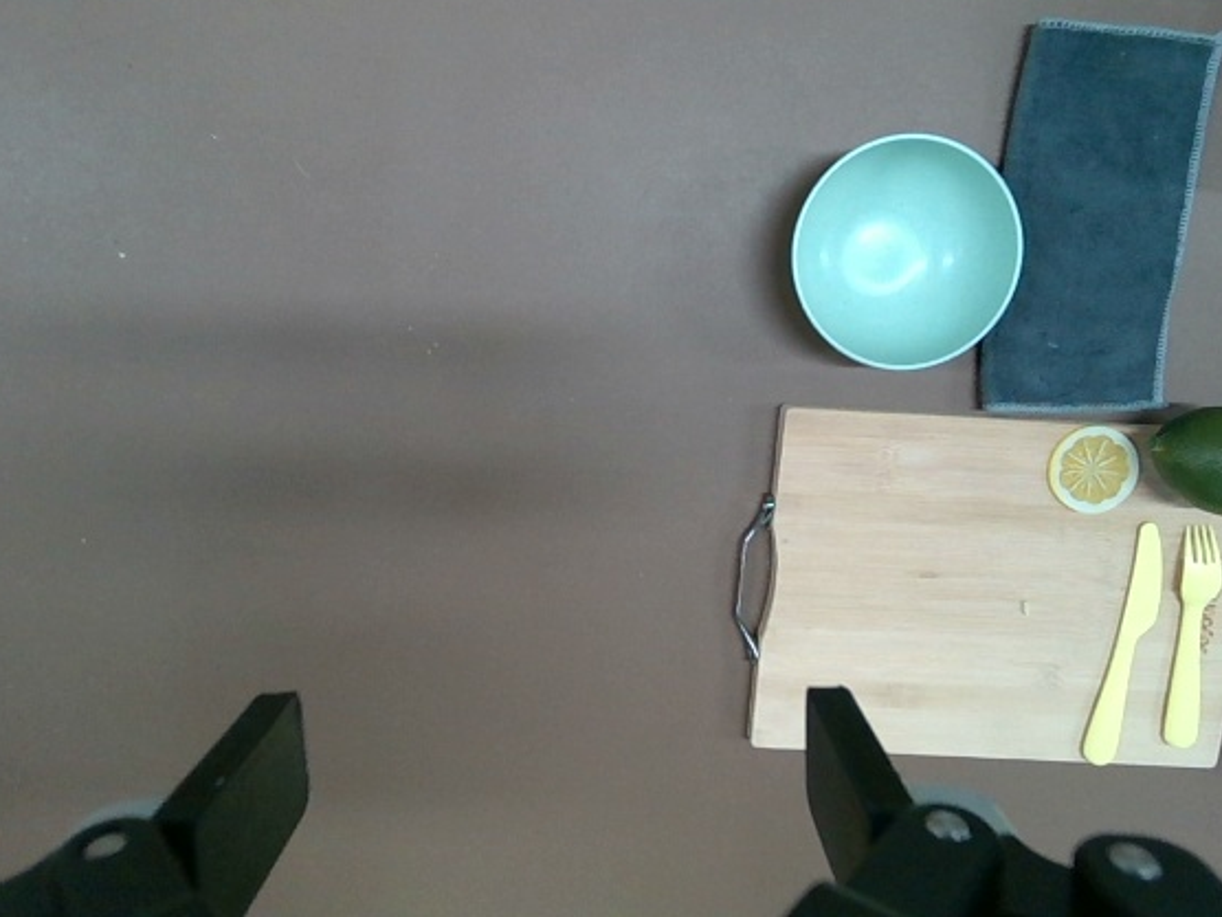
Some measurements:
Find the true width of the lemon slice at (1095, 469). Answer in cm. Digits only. 5.9
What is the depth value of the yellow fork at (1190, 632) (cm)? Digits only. 56.7
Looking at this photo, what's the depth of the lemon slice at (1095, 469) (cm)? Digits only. 54.6
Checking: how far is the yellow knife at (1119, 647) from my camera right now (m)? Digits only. 0.568
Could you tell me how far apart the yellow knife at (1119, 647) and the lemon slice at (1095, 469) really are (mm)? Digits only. 128
